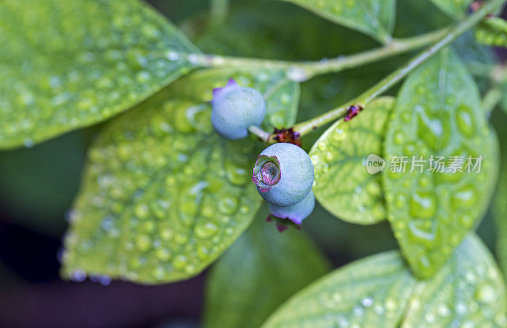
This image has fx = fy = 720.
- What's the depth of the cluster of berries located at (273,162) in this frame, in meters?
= 0.107
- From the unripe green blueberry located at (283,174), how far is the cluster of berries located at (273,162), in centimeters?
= 0.3
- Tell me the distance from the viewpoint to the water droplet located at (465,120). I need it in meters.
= 0.139
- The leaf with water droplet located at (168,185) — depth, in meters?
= 0.140
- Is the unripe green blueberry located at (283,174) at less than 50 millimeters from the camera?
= No
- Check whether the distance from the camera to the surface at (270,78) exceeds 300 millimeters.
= No
